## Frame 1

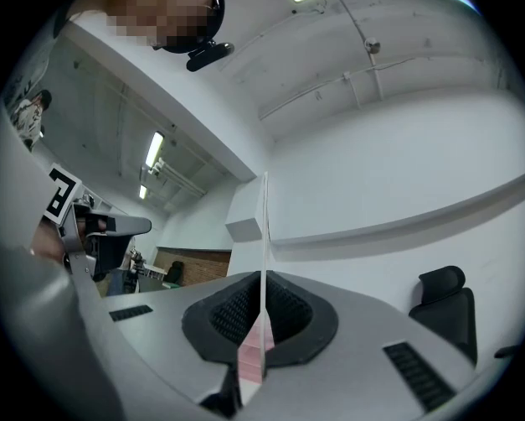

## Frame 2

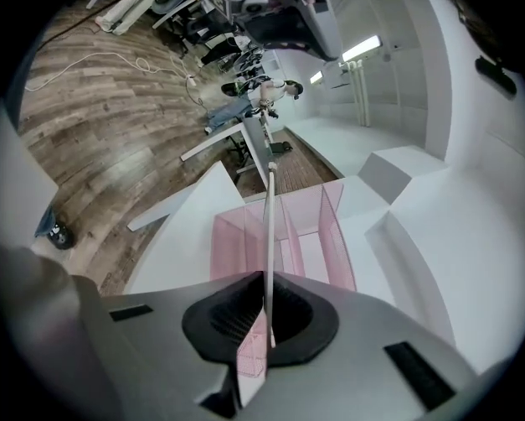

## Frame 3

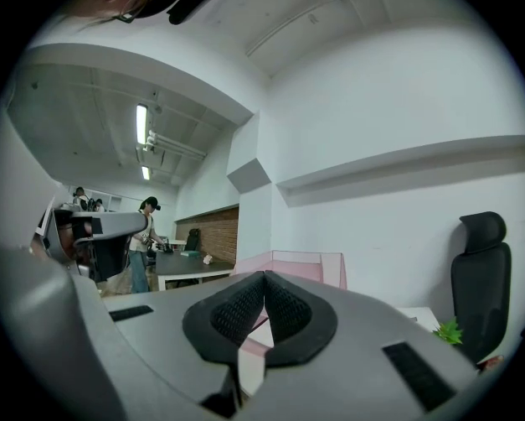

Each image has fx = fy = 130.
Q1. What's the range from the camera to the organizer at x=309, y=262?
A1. About 0.52 m

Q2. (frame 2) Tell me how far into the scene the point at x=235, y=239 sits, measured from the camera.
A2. About 0.27 m

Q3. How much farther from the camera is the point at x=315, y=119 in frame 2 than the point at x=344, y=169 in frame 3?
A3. 3.47 m

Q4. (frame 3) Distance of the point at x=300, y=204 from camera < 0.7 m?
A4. Nope

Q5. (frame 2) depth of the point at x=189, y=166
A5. About 1.25 m

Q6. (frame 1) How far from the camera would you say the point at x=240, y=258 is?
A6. About 1.12 m

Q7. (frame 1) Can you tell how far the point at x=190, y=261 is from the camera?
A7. About 2.13 m

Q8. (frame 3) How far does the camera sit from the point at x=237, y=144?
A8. About 1.06 m

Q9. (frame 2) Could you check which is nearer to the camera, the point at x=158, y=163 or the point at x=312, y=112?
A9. The point at x=158, y=163

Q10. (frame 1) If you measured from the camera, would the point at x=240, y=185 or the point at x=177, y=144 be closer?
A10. The point at x=240, y=185

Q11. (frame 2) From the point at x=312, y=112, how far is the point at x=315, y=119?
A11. About 1.08 m

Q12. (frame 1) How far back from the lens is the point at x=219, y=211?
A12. About 1.98 m

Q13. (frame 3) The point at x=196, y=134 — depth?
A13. About 2.36 m

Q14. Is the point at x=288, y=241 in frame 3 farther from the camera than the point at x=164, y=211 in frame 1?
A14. Nope

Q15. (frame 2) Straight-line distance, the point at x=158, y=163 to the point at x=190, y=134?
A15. About 0.71 m

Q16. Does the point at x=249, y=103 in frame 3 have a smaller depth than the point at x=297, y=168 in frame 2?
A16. Yep

